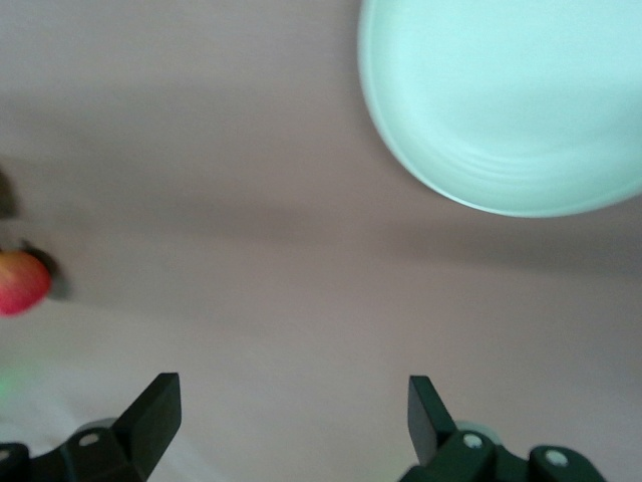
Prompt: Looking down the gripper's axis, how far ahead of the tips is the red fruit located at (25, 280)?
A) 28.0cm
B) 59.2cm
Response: A

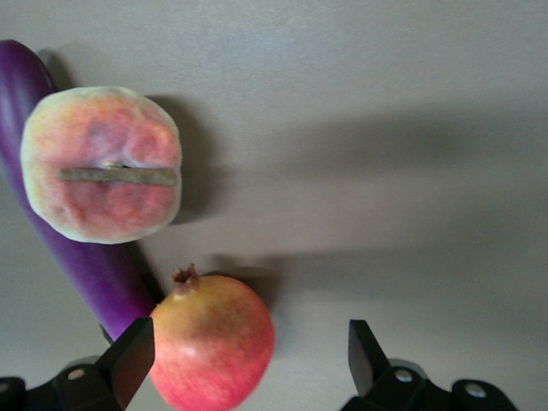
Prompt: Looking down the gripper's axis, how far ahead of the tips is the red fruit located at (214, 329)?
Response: 0.7cm.

